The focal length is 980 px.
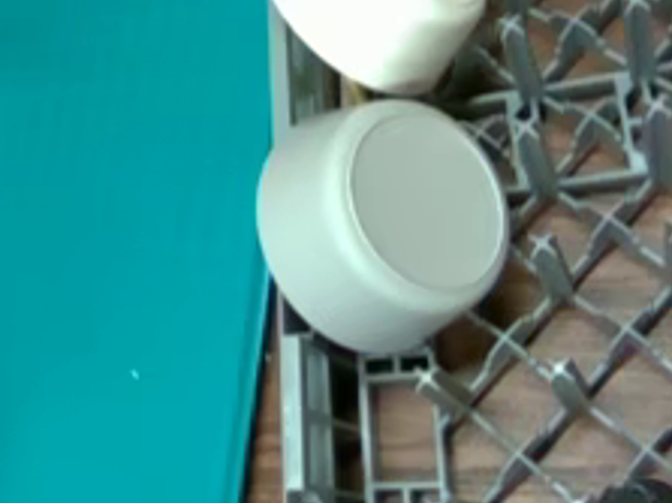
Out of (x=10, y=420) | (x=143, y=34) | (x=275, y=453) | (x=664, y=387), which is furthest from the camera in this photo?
(x=143, y=34)

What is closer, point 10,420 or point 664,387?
point 664,387

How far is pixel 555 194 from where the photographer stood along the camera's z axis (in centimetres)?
51.8

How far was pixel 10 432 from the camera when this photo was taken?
0.58 meters

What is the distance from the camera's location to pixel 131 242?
594 millimetres

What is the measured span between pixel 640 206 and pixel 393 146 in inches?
5.44

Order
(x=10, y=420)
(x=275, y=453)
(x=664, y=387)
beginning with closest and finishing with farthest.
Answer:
(x=664, y=387) < (x=275, y=453) < (x=10, y=420)

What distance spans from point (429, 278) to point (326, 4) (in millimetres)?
135

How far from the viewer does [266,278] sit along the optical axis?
0.55 m

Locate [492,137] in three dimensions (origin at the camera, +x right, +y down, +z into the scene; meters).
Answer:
(0.078, -0.060, 0.529)

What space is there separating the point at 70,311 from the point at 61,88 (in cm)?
15.9

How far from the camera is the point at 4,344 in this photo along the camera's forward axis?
601 mm

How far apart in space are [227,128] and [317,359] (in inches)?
7.64

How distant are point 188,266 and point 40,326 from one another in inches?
4.16

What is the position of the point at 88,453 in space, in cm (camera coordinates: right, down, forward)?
(-14.4, 11.8, 56.4)

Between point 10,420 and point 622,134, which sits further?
point 10,420

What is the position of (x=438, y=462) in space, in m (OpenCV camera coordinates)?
(0.045, 0.100, 0.498)

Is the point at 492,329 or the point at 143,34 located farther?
the point at 143,34

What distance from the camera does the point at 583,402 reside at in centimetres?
48.5

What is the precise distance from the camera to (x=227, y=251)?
0.57 m

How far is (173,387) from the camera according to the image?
1.839 ft

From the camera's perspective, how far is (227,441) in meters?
0.54

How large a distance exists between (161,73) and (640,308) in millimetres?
312
